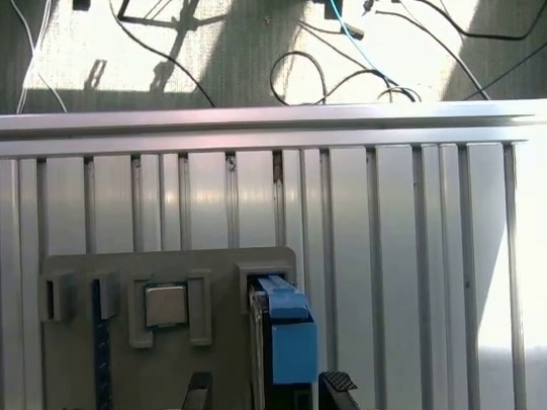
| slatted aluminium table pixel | column 405, row 292 |
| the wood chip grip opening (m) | no wood chip in this image |
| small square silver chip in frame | YES |
